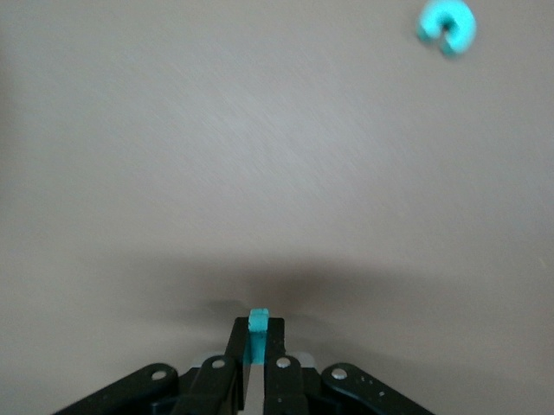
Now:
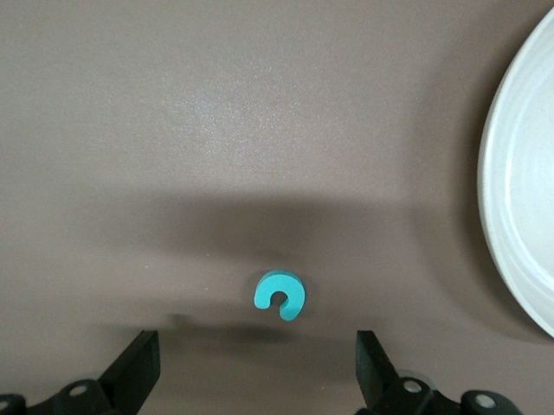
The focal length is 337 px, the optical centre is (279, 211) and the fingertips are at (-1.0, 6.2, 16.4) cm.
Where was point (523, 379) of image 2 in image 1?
out of view
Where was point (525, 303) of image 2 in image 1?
out of view
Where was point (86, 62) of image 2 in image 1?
out of view
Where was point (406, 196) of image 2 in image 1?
out of view
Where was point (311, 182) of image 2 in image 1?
out of view
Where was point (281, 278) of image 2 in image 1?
[449, 3]
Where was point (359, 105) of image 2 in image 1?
out of view
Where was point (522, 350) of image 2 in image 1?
out of view
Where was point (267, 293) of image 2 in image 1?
[436, 15]
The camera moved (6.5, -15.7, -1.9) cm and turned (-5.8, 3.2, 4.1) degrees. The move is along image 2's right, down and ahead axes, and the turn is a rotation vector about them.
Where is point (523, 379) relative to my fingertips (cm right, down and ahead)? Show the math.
Same point in image 1: out of view, so can't triangulate
Depth ≈ 19.1 cm
Right of the camera ≈ 14.0 cm
Down from the camera ≈ 9.7 cm
Offset = (right, down, depth) − fingertips = (14.0, 9.7, 19.1) − (-1.0, 6.2, 16.4) = (15.0, 3.5, 2.7) cm
Would closing now pinch that exact spot? no
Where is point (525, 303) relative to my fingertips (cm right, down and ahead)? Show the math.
Same point in image 1: out of view, so can't triangulate
Depth ≈ 16.6 cm
Right of the camera ≈ 12.3 cm
Down from the camera ≈ 4.6 cm
Offset = (right, down, depth) − fingertips = (12.3, 4.6, 16.6) − (-1.0, 6.2, 16.4) = (13.3, -1.6, 0.2) cm
Would closing now pinch that exact spot? no
